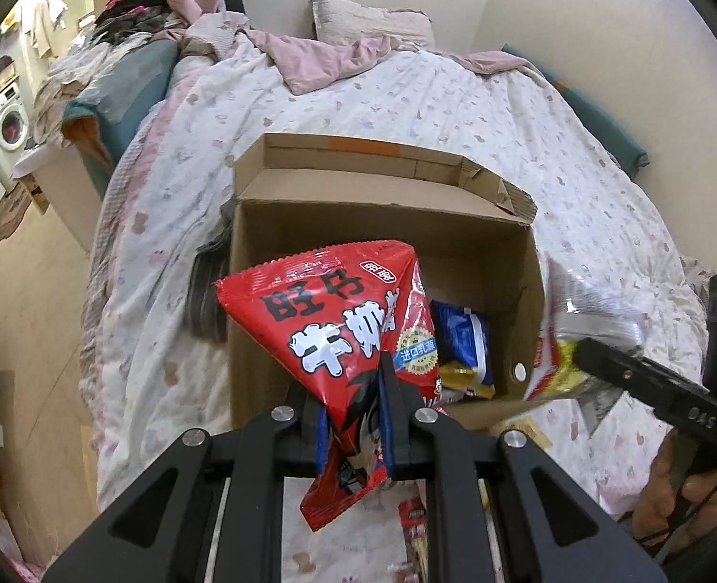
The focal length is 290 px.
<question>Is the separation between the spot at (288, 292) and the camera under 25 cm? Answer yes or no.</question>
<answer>Yes</answer>
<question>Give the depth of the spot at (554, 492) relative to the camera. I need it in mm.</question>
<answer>Approximately 45 mm.</answer>
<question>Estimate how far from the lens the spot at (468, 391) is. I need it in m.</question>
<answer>0.279 m from the camera.</answer>
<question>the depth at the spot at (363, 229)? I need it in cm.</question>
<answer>26.2 cm, roughly.</answer>
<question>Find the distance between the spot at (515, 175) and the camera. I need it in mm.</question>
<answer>It's about 507 mm away.</answer>
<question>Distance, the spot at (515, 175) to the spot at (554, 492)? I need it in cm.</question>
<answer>About 60.9 cm apart.</answer>
